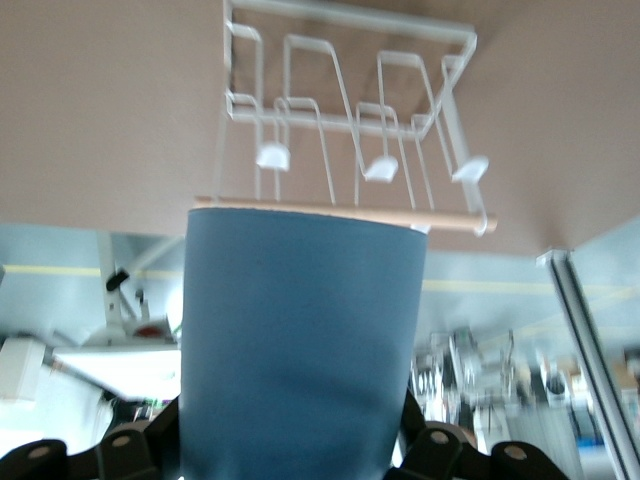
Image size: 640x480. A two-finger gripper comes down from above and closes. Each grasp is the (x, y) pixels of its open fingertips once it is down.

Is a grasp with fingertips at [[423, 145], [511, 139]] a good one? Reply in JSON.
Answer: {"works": false, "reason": "off_balance"}

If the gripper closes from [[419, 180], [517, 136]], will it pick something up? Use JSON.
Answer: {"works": false, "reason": "slips"}

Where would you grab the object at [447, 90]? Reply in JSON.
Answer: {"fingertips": [[459, 189], [488, 122]]}

